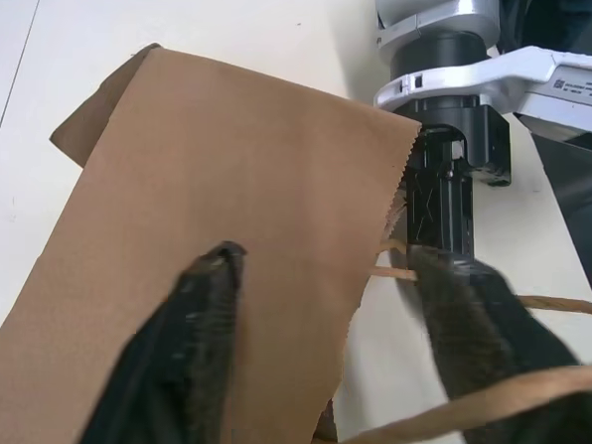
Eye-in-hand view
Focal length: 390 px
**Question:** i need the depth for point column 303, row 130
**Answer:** Around 12.7 cm

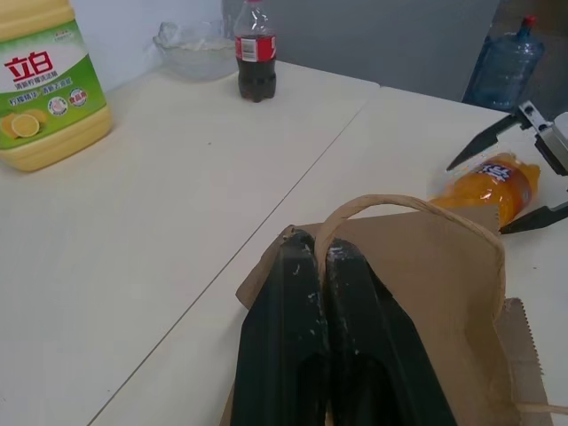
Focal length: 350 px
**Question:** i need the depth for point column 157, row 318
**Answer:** Around 28.8 cm

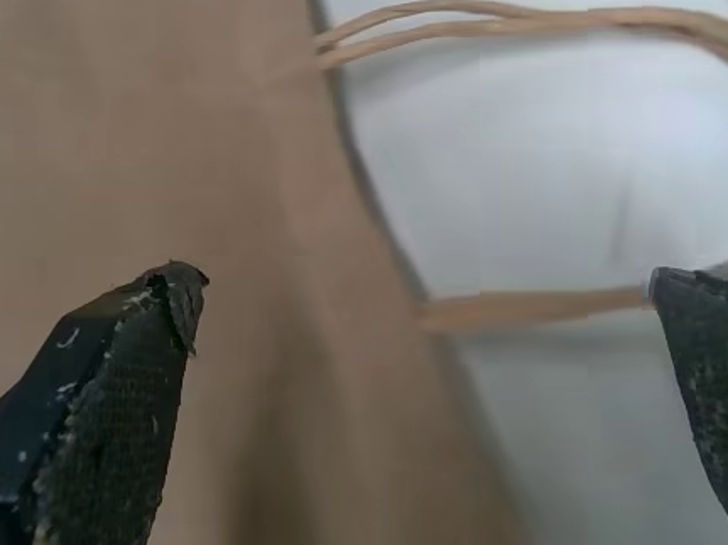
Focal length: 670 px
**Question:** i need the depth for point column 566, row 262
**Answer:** Around 13.8 cm

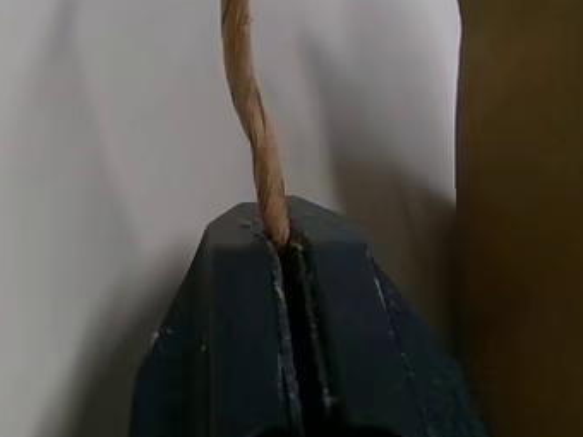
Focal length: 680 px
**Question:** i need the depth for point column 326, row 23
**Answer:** Around 19.8 cm

